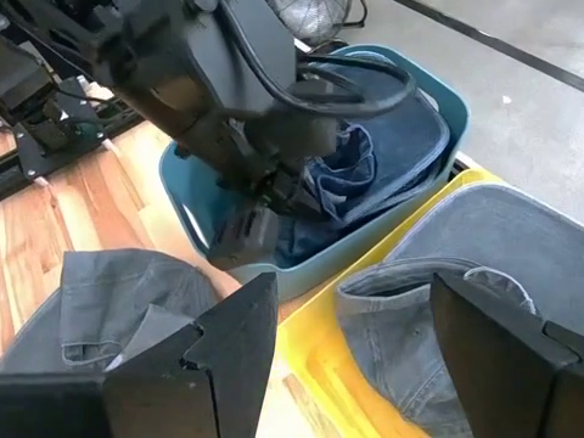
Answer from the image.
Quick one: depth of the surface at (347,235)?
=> Looks like 36.1 centimeters.
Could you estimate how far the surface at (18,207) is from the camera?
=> 59.4 centimeters, roughly.
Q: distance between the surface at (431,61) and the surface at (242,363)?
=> Looks like 212.8 centimeters.
